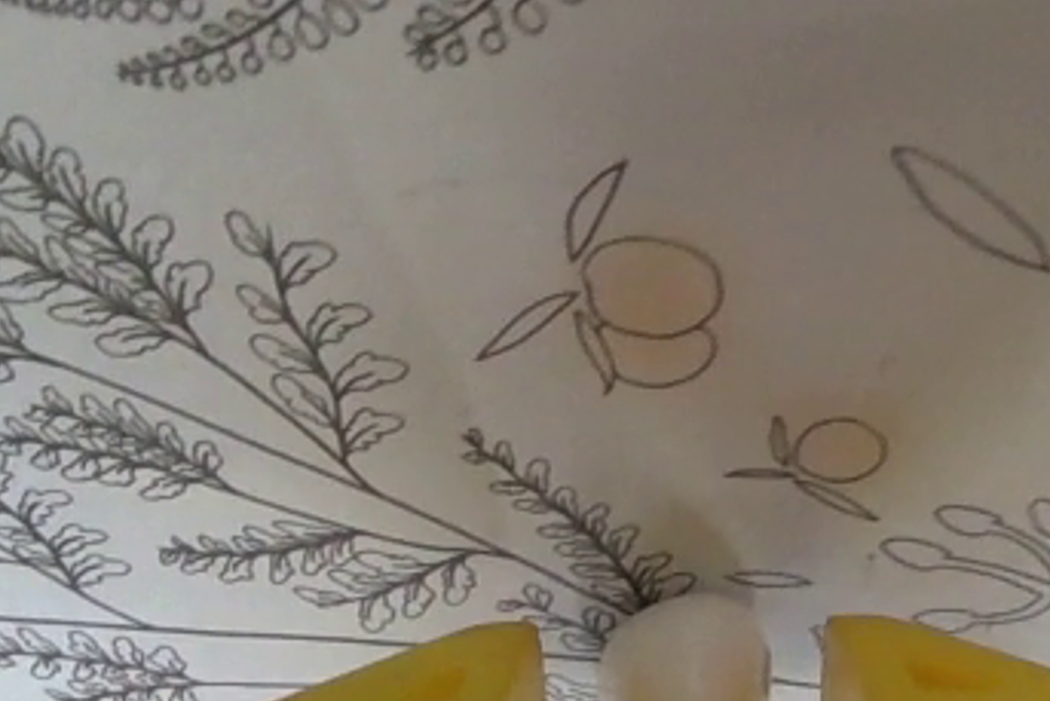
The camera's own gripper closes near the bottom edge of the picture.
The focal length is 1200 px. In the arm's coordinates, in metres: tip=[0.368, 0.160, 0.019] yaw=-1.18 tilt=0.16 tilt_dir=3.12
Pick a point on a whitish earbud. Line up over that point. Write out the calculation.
Whitish earbud: pixel (690, 690)
Going straight down, the gripper lands at: (685, 675)
Gap right in the picture ≈ 0.001 m
Gap up in the picture ≈ -0.001 m
Picture right, in the arm's axes = (cos(yaw), sin(yaw)) = (cos(-1.18), sin(-1.18)) = (0.381, -0.925)
Picture up, in the arm's axes = (-sin(yaw), cos(yaw)) = (0.925, 0.381)
Move = gap right × picture right + gap up × picture up = 0.001 × (0.381, -0.925) + (-0.001) × (0.925, 0.381) = (-0.001, -0.001) m
Goal = tip + move = (0.368, 0.160) + (-0.001, -0.001) = (0.367, 0.159) m
Distance to move = √((-0.001)² + (-0.001)²) = 0.001 m
Already lined up (within 0.02 m)? 0.001 < 0.02, so yes
